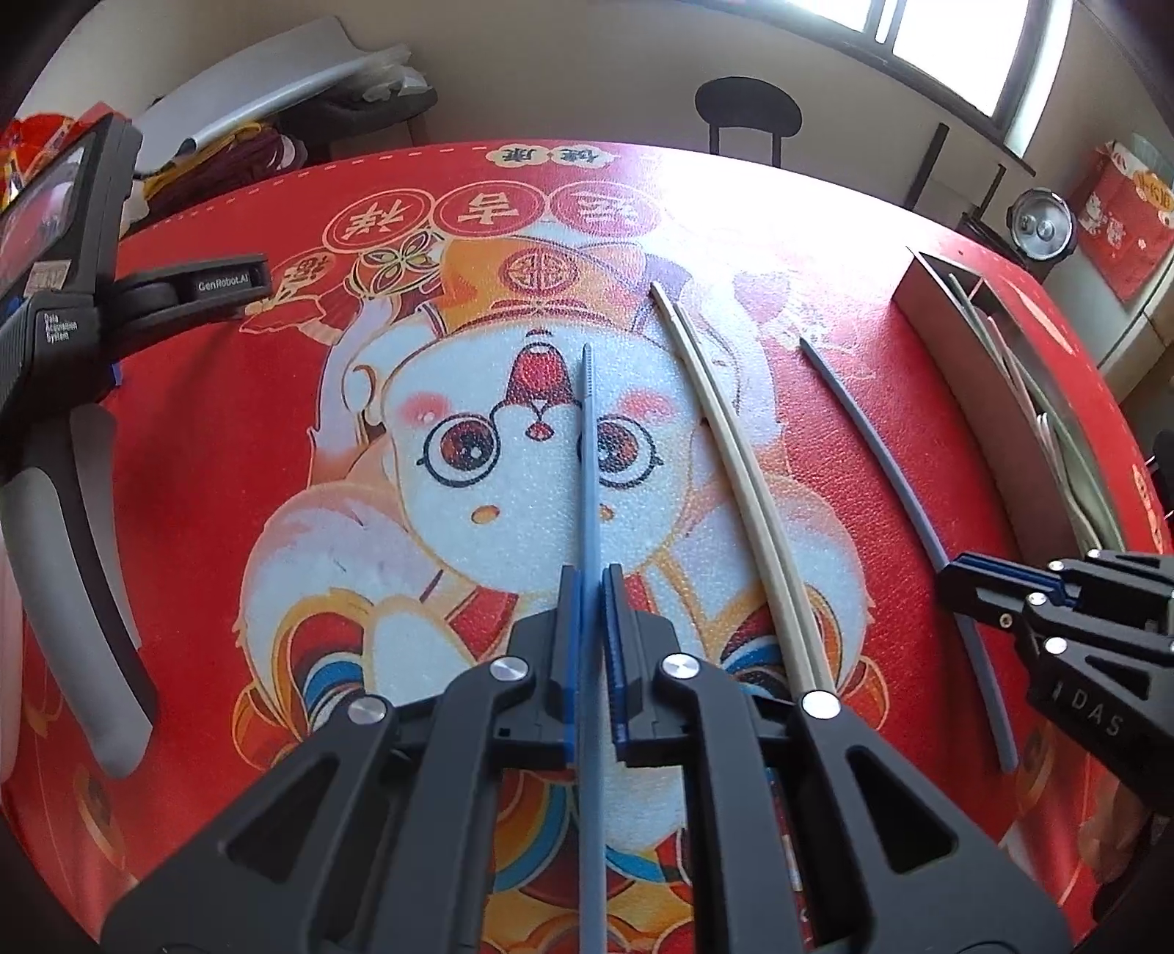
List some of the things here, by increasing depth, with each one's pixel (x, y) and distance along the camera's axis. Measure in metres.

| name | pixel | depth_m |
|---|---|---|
| wooden chopstick | [806, 666] | 0.118 |
| red cloth | [234, 442] | 0.147 |
| black chair | [728, 101] | 0.594 |

